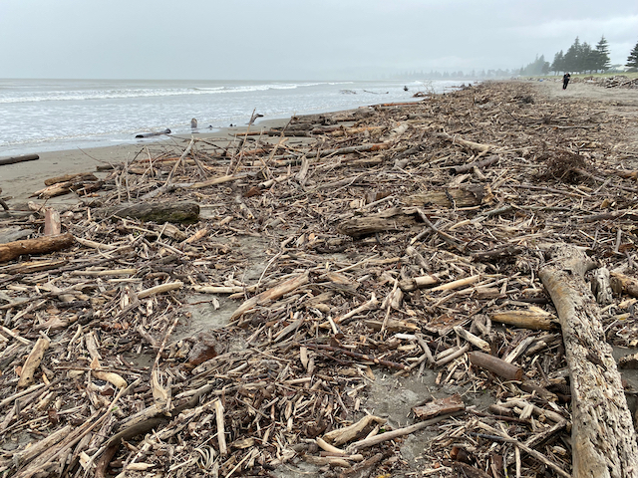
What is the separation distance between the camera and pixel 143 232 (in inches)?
183

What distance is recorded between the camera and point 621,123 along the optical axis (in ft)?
33.4

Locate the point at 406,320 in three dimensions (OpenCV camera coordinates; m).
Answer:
(0.69, 0.65, 2.88)

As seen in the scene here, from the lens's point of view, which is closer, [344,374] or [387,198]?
[344,374]

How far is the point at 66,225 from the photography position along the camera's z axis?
4.88m

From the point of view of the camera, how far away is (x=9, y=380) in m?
2.46

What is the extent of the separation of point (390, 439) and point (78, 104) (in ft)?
117

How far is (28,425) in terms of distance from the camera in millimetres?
2172

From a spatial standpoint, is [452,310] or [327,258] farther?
[327,258]

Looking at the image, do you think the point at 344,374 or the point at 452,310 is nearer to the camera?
the point at 344,374

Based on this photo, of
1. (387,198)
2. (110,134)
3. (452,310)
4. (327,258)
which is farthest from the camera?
(110,134)

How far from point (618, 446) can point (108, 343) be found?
3.20 meters

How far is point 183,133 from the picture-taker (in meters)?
15.1

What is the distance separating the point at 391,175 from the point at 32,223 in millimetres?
5346

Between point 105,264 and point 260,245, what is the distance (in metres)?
1.69

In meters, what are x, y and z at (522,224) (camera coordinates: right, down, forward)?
(2.34, -0.17, 4.15)

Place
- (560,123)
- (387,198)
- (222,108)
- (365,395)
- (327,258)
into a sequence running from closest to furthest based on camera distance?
(365,395)
(327,258)
(387,198)
(560,123)
(222,108)

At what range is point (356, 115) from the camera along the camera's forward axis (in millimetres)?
17969

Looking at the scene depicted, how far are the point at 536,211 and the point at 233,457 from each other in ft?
14.2

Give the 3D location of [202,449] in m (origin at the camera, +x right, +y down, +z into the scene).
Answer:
(-0.63, 1.15, 1.97)

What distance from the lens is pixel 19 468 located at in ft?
6.22

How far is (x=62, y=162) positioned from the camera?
10.1 meters

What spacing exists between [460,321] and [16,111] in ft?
100
